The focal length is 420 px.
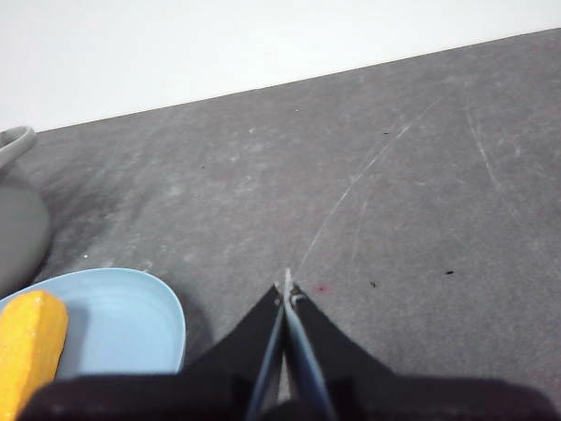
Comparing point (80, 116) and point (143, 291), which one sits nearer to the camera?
point (143, 291)

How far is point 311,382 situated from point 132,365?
0.722 feet

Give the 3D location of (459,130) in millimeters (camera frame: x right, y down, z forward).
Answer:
(195, -87, 453)

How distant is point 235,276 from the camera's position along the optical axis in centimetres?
32.9

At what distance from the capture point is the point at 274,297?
0.12m

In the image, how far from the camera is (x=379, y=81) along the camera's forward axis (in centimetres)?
64.1

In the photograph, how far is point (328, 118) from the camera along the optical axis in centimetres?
55.9

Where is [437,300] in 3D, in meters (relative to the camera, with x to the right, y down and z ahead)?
(0.101, 0.058, 0.267)

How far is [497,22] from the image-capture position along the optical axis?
0.68 metres

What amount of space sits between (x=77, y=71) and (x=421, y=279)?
70.1 cm

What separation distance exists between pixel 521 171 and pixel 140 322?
33.9cm

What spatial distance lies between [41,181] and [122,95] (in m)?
0.25

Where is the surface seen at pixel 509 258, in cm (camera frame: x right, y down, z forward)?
(15.6, 3.3, 28.4)

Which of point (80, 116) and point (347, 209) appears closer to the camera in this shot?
point (347, 209)

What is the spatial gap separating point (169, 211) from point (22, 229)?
0.431 feet

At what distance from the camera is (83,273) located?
33.3cm

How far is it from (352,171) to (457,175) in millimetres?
100

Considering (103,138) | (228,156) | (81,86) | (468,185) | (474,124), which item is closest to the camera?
(468,185)

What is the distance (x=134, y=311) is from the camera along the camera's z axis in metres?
0.31

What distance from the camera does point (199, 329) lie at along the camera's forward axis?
0.29 meters

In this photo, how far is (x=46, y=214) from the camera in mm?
400

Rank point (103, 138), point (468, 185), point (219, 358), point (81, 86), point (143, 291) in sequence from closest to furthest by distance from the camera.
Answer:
point (219, 358) → point (143, 291) → point (468, 185) → point (103, 138) → point (81, 86)

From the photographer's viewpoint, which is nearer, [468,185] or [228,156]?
[468,185]
